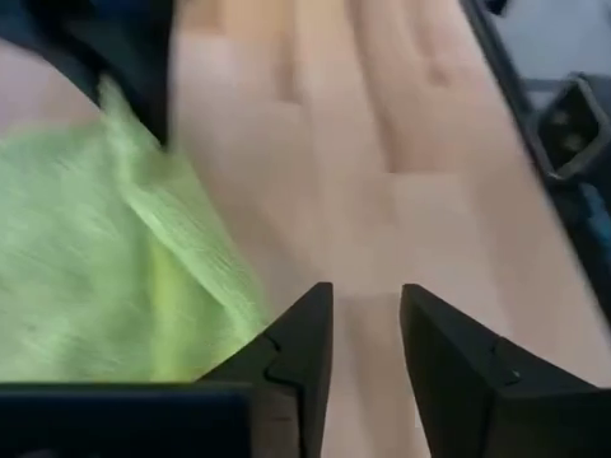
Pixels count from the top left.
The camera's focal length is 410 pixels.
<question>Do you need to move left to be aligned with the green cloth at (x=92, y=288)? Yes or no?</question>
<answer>yes</answer>
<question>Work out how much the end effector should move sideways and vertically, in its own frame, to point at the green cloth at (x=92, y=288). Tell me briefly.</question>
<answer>Go 11.4 cm left and 2.6 cm down.</answer>
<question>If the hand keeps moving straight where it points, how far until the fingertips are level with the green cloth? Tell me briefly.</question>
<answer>About 5.8 cm along the axis.</answer>
